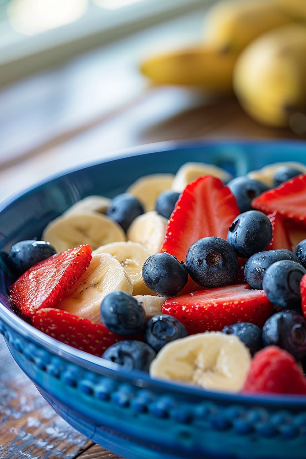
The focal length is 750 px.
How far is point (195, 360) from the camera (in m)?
0.22
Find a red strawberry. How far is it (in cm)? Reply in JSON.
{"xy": [219, 307], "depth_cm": 24.2}
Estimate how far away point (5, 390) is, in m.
0.29
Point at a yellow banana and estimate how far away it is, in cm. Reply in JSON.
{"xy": [192, 68], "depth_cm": 54.9}
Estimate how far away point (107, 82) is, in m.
0.61
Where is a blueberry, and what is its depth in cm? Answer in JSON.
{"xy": [263, 264], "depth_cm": 25.1}
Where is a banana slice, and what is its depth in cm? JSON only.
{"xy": [204, 361], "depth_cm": 21.8}
